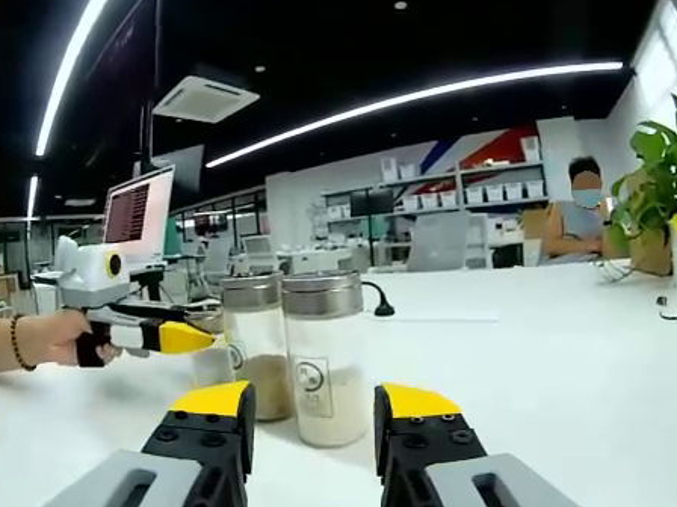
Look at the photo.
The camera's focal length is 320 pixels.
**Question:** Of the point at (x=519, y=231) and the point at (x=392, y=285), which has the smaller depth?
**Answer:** the point at (x=392, y=285)

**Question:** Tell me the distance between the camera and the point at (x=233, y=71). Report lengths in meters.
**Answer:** 2.75 metres

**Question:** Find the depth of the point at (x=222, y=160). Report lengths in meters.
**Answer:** 4.84 metres

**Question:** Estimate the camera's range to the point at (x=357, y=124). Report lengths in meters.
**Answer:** 4.75 metres

